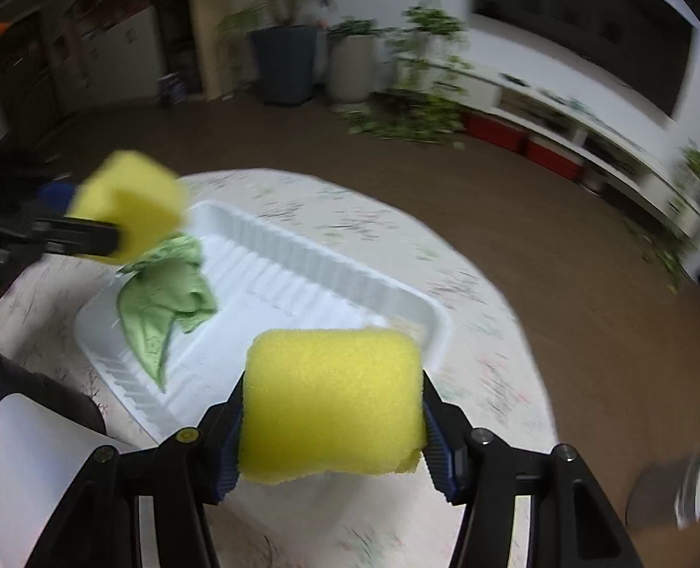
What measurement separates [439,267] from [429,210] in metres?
0.860

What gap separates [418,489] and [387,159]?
4.305ft

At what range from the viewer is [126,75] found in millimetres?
1794

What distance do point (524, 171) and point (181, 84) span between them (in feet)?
8.094

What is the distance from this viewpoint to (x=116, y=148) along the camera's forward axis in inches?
58.81

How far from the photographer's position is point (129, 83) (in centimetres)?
186.8

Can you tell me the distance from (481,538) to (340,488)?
0.157m

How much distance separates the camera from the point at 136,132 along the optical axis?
1610 mm

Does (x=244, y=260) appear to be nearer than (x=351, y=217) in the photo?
Yes

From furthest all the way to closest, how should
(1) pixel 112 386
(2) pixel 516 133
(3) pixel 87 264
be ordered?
(2) pixel 516 133 > (3) pixel 87 264 > (1) pixel 112 386

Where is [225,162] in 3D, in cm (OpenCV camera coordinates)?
(-57.0, -57.7, 126.4)

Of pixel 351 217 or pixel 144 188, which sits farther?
pixel 351 217

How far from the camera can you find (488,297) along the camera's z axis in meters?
0.269

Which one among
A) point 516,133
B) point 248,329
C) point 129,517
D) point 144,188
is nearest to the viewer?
point 129,517

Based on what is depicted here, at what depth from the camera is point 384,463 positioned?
0.094 meters

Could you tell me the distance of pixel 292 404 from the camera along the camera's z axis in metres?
0.098

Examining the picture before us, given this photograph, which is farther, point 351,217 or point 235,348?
point 351,217

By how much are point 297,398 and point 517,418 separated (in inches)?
7.62

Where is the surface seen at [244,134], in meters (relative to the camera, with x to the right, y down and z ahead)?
(-0.551, -0.812, 1.432)

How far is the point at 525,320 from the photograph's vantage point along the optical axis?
32.10 inches

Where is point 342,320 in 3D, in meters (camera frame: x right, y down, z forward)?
(-0.006, 0.029, 0.247)

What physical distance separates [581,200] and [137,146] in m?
2.634

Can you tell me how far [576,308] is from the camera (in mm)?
849
